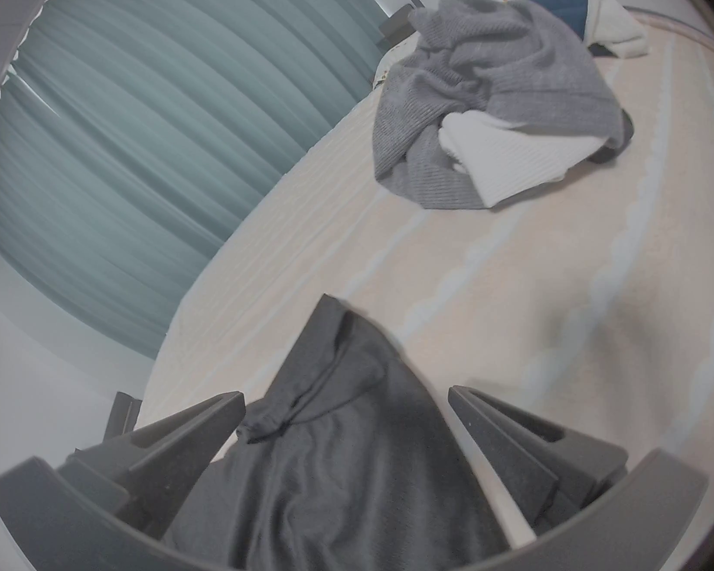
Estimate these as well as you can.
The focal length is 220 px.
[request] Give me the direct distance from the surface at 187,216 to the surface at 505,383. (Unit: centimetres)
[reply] 159.9
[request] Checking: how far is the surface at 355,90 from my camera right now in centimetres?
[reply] 102.4
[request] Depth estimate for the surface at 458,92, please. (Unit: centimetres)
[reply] 14.1
